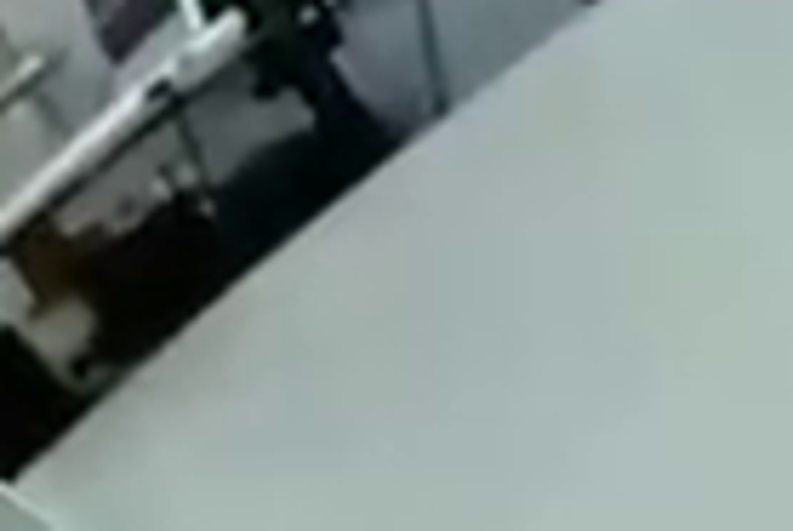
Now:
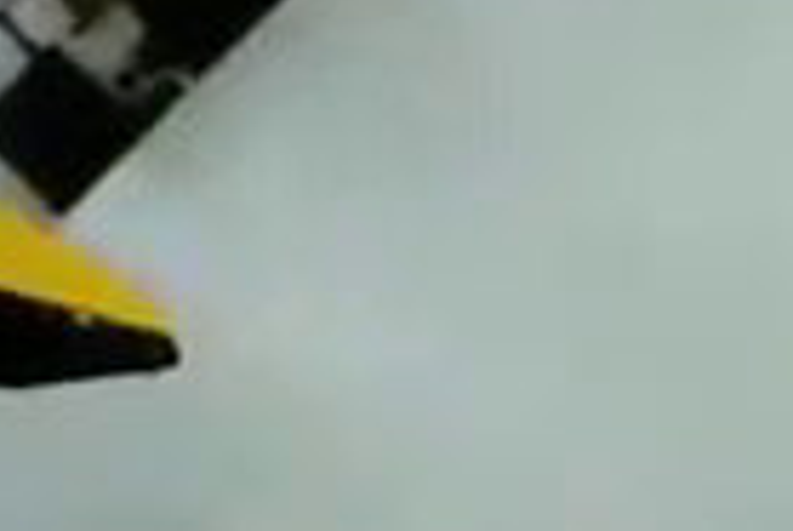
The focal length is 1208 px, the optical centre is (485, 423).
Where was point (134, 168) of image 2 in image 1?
[53, 461]
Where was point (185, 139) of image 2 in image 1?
[92, 445]
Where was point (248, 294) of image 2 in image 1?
out of view
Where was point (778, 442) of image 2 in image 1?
out of view
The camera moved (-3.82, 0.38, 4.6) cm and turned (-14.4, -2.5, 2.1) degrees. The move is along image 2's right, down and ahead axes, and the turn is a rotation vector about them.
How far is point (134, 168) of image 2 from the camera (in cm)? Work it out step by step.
Match in image 1: (53, 461)
Lens distortion: too large to triangulate
Estimated depth ≈ 50.3 cm
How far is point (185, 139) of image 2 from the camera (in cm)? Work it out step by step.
Match in image 1: (92, 445)
Lens distortion: too large to triangulate
Estimated depth ≈ 48.1 cm
